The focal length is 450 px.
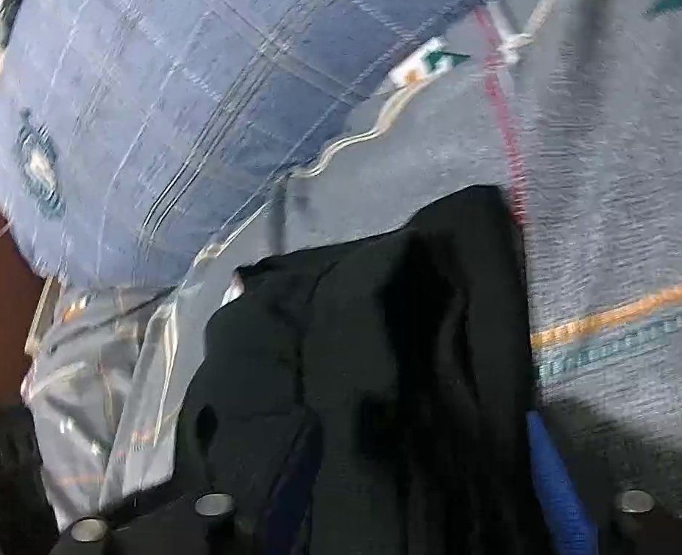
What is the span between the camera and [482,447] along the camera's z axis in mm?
118

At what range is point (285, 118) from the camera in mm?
405

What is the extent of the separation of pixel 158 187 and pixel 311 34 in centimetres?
25.8

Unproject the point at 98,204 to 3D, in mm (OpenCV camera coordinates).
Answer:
(-331, -99, 543)

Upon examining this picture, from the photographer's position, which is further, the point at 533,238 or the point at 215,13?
the point at 215,13

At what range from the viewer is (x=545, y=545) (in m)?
0.095

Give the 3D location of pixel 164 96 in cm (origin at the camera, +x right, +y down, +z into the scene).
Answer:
(-18.7, -18.3, 41.5)

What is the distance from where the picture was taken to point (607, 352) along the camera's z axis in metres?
0.107

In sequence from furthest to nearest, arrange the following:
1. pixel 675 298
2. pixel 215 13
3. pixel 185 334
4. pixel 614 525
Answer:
pixel 185 334
pixel 215 13
pixel 675 298
pixel 614 525

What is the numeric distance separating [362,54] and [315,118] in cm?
7.8

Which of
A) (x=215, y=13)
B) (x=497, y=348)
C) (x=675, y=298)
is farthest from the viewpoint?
(x=215, y=13)

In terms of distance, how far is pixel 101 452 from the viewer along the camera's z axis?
0.496 meters

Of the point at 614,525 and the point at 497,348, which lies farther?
the point at 497,348

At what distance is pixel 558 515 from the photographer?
77mm

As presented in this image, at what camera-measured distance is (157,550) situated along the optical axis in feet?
0.231

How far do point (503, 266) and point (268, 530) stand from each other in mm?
107

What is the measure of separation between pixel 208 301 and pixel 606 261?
0.370 meters

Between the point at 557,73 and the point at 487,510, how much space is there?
0.173 m

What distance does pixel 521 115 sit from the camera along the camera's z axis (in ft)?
0.571

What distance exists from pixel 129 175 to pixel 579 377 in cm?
52.4

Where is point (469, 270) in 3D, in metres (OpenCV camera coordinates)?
(0.043, -0.002, 0.148)

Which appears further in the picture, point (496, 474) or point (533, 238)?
point (533, 238)

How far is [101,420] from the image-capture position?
1.726ft
